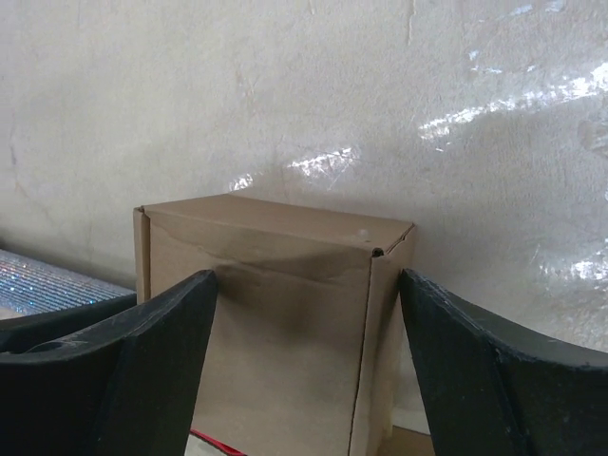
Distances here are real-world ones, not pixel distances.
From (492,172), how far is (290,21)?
0.380 ft

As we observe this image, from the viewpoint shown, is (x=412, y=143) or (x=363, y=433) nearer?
(x=363, y=433)

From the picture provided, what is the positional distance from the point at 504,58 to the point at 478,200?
57 mm

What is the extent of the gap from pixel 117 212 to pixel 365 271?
0.201m

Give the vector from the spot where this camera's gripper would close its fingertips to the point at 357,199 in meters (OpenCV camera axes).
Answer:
(0.024, -0.035, 0.032)

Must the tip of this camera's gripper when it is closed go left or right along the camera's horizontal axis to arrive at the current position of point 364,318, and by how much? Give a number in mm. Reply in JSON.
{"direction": "right", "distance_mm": 19}

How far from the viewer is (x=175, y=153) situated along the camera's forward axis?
222 mm

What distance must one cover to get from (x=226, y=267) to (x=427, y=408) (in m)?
0.086

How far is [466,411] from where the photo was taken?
0.087m

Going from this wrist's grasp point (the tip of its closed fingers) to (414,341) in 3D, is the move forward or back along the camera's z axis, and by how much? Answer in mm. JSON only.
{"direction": "back", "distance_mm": 18}

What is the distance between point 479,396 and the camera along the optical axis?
80mm

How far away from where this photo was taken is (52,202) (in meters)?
0.282

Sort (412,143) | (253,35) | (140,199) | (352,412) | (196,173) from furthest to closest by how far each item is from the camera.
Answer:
1. (140,199)
2. (196,173)
3. (253,35)
4. (412,143)
5. (352,412)

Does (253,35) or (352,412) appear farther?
(253,35)

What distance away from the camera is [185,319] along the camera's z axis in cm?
11.1

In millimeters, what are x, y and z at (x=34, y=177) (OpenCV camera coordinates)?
(-214, -44, 285)

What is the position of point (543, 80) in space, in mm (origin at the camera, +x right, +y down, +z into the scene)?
(88, -58, 140)

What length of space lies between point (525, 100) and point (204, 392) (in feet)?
0.590

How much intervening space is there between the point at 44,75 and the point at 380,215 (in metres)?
0.252

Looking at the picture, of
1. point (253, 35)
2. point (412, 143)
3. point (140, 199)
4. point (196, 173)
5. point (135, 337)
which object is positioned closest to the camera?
point (135, 337)

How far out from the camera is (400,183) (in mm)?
171

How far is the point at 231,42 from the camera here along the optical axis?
19.1cm

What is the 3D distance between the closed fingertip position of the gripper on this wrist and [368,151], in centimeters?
6.7

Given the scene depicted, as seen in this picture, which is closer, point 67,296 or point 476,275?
point 476,275

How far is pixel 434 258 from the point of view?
0.172 meters

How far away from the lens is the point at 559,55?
137 mm

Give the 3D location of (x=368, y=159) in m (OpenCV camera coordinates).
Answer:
(0.026, -0.035, 0.175)
